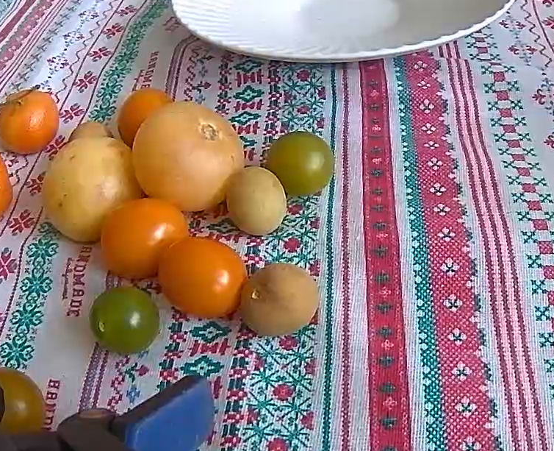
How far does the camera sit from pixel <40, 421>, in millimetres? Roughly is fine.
188 millimeters
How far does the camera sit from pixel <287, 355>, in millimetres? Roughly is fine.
202 millimeters
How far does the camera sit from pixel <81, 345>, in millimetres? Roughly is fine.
220 millimeters
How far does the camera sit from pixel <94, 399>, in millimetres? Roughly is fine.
203 millimeters
